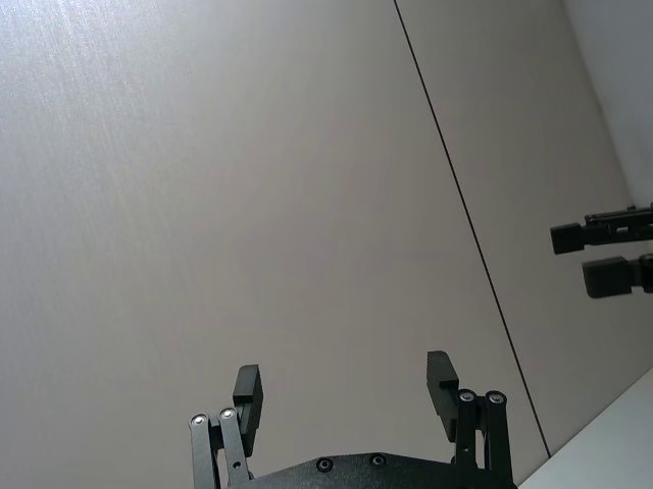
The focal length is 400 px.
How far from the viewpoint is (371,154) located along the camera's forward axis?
491 millimetres

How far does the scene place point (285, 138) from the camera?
1.454 ft

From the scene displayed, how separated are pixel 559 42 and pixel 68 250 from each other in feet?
2.688

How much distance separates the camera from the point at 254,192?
41.7cm

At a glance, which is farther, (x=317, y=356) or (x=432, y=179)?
(x=432, y=179)

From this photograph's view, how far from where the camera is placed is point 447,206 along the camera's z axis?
530 mm

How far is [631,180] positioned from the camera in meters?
0.720

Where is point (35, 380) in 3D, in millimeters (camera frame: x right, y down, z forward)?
(-230, 112, 313)

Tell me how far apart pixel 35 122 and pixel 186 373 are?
254 mm

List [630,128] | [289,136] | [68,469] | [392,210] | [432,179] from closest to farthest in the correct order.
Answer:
[68,469] → [289,136] → [392,210] → [432,179] → [630,128]

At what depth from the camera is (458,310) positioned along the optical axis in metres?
0.507

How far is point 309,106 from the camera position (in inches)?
18.29

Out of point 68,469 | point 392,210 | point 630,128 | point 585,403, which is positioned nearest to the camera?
point 68,469

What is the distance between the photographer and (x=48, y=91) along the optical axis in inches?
13.79

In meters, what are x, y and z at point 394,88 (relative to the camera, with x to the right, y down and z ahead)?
(0.087, -0.198, 0.527)

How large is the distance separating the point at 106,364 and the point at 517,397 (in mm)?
485

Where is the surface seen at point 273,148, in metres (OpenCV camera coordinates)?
(-0.059, -0.098, 0.435)

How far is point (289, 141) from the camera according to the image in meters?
0.445

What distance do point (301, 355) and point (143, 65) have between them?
0.326 metres

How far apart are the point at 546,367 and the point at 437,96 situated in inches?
16.07

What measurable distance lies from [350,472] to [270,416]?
11.21 inches

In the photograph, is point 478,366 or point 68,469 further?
point 478,366

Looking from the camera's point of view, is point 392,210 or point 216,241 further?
point 392,210
